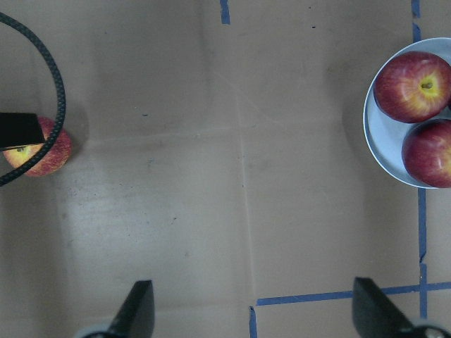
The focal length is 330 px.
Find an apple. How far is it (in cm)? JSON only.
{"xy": [412, 86], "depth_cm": 34.3}
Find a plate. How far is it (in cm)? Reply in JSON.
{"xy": [385, 133], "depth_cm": 41.2}
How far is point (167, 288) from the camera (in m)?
0.451
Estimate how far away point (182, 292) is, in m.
0.452
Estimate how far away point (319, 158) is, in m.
0.426
